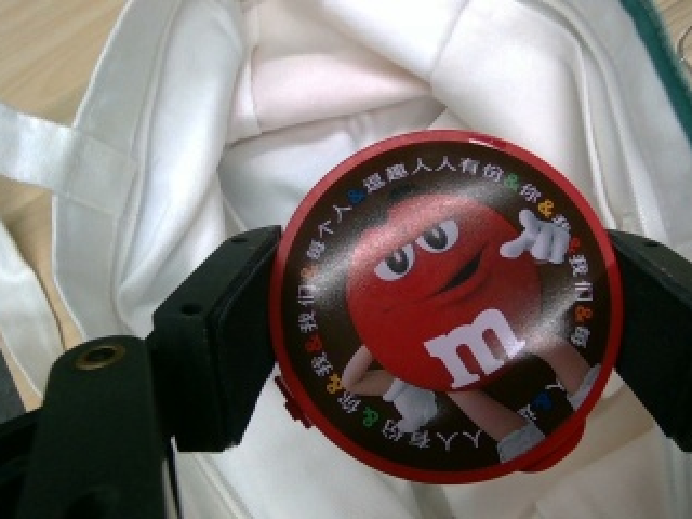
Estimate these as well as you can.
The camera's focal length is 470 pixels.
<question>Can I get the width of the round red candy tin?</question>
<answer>6 cm wide.</answer>
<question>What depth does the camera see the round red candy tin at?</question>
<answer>Close to 8 cm.</answer>
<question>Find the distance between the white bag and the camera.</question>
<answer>Roughly 22 cm.</answer>
